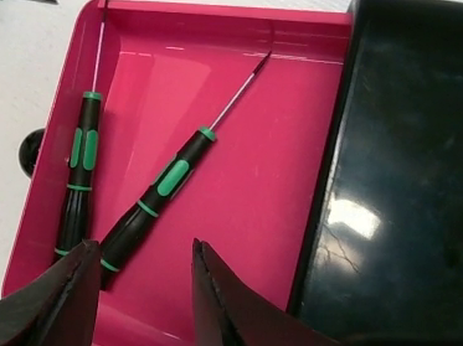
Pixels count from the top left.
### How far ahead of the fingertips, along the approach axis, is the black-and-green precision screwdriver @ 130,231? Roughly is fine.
6cm.

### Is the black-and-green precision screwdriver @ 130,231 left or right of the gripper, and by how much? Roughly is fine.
Left 1cm.

